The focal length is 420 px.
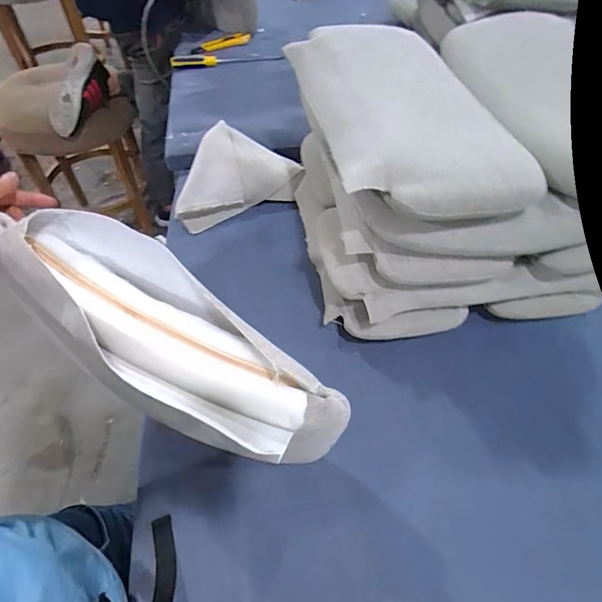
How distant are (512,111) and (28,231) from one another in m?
0.742

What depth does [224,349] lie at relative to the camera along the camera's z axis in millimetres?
413

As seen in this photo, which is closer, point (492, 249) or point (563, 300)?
point (492, 249)

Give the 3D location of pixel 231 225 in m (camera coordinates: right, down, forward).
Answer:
(-0.133, -0.145, 0.807)

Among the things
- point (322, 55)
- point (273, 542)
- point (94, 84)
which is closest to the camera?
point (273, 542)

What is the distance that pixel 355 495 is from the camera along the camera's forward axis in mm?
508

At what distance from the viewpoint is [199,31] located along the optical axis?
4.085ft

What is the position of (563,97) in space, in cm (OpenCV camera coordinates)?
(42.6, -33.1, 68.5)

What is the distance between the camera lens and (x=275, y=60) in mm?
1103

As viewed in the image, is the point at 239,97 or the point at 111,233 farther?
the point at 239,97

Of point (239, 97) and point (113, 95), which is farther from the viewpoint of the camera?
point (113, 95)

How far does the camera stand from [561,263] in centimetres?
54.3

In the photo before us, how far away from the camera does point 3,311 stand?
5.248ft

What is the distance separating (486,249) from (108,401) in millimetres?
1300

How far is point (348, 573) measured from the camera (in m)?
0.467

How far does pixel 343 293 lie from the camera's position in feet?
1.853

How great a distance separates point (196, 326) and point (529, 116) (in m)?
0.657

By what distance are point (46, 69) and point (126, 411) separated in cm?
116.5

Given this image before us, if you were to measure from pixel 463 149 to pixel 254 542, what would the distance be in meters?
0.503

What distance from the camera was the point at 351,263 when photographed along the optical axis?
574mm

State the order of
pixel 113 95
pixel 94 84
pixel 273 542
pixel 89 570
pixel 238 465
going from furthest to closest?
1. pixel 113 95
2. pixel 94 84
3. pixel 238 465
4. pixel 273 542
5. pixel 89 570

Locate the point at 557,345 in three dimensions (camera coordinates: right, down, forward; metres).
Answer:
(0.376, 0.066, 0.620)

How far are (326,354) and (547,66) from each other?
57.9 centimetres
